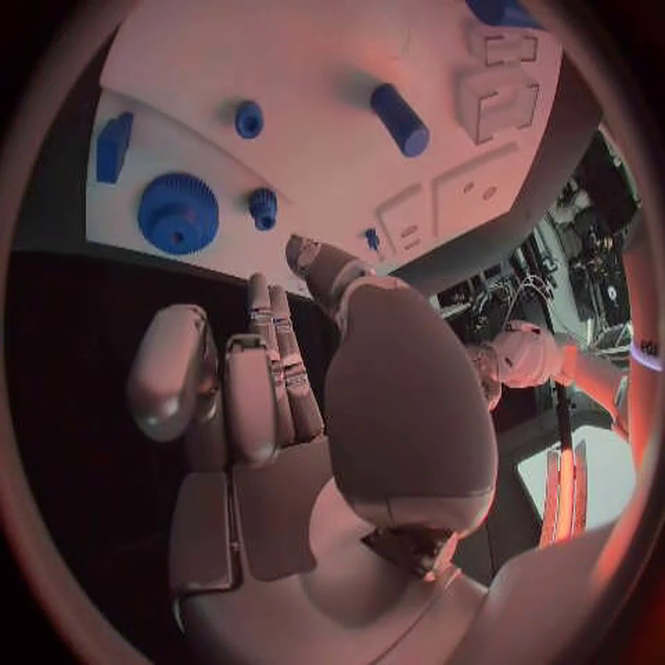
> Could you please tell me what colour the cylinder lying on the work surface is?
The cylinder is blue.
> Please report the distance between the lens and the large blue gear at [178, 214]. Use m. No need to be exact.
0.09 m.
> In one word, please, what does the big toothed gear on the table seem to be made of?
Plastic
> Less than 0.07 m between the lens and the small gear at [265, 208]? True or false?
False.
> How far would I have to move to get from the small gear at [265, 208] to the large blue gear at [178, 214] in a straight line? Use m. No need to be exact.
0.06 m.
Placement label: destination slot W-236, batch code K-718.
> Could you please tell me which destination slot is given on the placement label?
The destination slot is W-236.
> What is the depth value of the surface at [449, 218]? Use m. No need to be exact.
0.20 m.
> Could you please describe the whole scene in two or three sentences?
A robotic hand with jointed fingers reaches towards a pale work surface holding several blue parts, including a large gear, smaller gear-like pieces and a cylinder. The surface also has some recessed shapes and clear box-like holders. Cables and other equipment can be seen in the background on the right.
